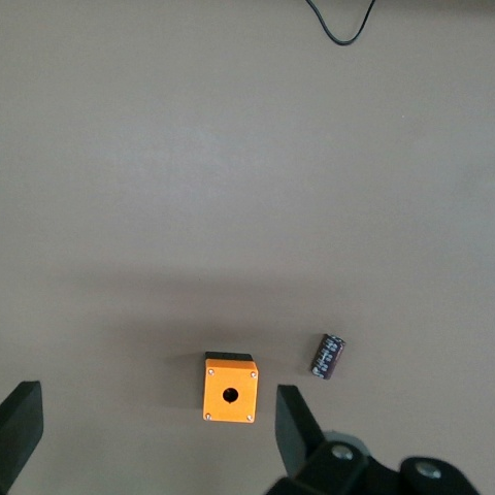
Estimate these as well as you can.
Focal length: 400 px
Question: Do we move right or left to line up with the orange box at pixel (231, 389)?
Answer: right

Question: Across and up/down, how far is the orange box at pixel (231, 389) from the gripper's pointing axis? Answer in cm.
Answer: right 7.5 centimetres; down 18.7 centimetres

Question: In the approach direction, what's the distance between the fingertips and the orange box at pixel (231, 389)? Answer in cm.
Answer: 38.6 centimetres

